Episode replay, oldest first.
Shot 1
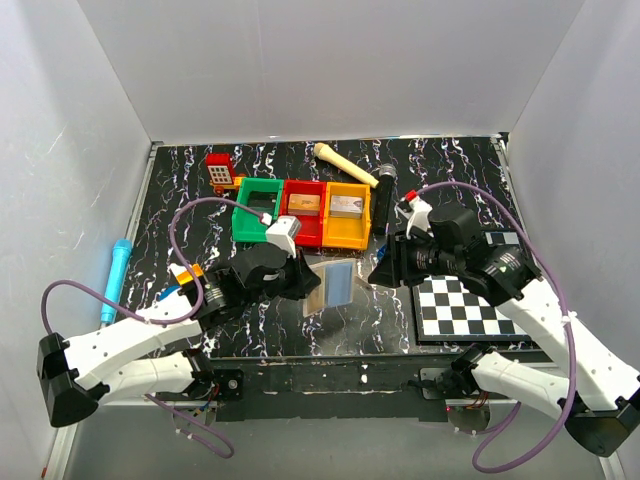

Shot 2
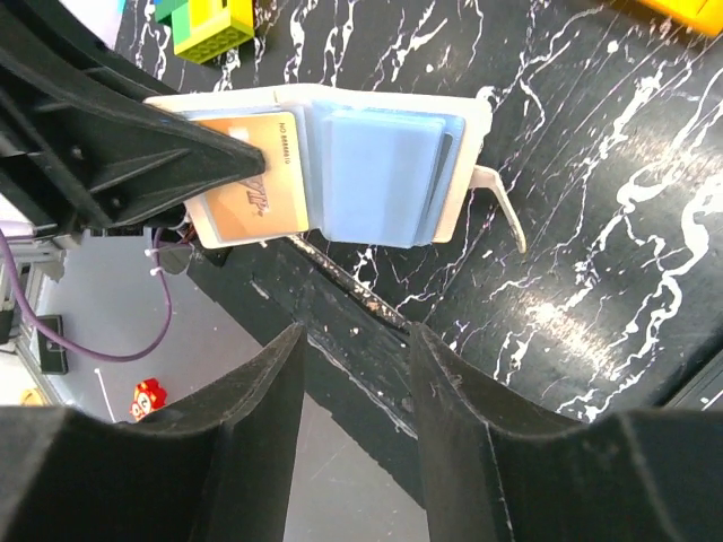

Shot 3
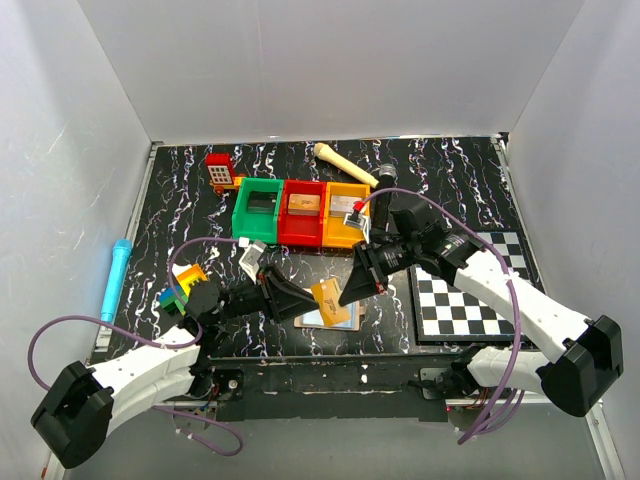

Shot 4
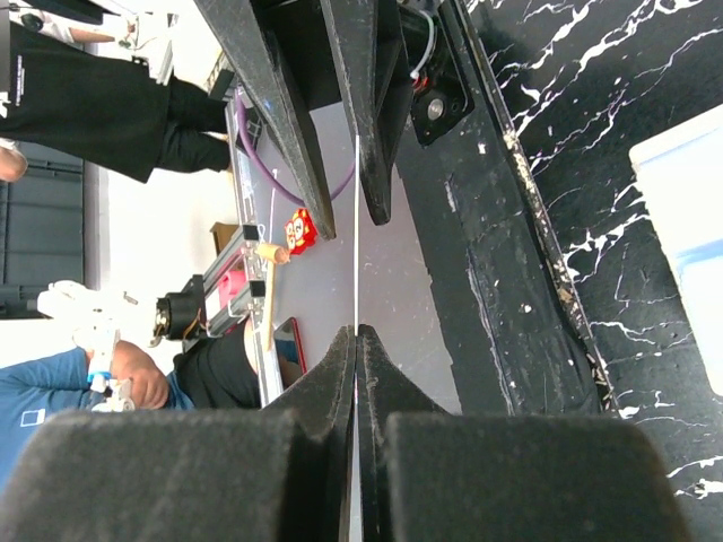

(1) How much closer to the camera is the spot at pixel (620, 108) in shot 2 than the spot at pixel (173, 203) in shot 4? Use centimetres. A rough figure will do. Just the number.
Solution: 205
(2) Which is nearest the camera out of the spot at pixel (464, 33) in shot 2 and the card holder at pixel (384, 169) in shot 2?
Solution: card holder at pixel (384, 169) in shot 2
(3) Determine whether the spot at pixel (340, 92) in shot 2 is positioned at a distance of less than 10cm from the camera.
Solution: no
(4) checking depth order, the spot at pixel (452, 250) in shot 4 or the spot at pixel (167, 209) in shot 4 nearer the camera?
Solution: spot at pixel (452, 250) in shot 4
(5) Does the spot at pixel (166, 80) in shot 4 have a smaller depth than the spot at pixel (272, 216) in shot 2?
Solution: no
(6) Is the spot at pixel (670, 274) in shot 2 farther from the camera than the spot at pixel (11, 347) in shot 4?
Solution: no
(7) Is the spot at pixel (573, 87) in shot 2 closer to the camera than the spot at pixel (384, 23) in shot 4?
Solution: no
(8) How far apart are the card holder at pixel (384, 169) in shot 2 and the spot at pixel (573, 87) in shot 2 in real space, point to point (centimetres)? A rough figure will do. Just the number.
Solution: 20
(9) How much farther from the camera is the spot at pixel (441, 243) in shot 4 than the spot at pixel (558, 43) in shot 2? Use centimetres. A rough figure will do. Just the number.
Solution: 12
